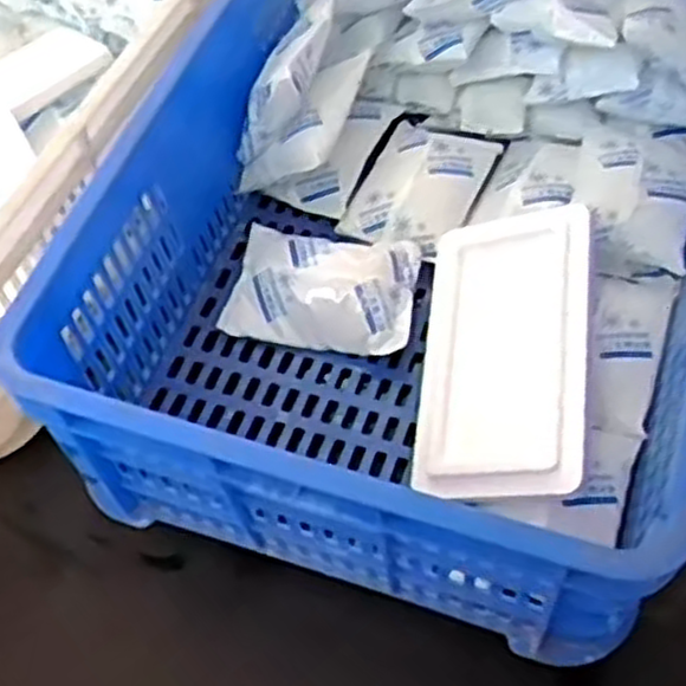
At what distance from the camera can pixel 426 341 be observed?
2.300 feet

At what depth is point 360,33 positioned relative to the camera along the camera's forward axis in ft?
2.65

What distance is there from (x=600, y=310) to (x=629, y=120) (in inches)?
7.37

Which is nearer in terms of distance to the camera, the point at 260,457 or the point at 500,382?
the point at 260,457

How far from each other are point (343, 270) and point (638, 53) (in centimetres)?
29.1

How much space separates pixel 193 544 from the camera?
644mm

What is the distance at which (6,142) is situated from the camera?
2.463ft

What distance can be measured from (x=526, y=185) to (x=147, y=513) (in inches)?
15.62

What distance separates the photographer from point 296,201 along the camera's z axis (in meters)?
0.79

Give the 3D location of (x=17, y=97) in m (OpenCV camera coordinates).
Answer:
(-0.291, -0.219, 0.809)

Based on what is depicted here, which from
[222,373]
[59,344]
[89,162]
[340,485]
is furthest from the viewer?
[222,373]

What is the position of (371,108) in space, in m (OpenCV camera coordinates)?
(0.026, -0.212, 0.819)

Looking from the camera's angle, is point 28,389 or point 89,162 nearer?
point 28,389

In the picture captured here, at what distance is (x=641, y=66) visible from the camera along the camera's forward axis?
2.396 feet

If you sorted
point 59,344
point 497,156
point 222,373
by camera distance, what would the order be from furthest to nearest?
point 497,156 > point 222,373 > point 59,344

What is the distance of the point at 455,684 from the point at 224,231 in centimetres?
40.8

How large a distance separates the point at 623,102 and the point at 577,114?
4.0 cm

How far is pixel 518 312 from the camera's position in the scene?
0.65 meters

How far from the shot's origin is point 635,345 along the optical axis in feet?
2.18

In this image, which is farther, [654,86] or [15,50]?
[15,50]

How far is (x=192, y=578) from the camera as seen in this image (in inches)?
24.74

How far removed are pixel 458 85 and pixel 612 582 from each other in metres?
0.50

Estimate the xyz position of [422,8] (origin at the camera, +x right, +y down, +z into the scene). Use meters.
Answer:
(0.067, -0.282, 0.764)
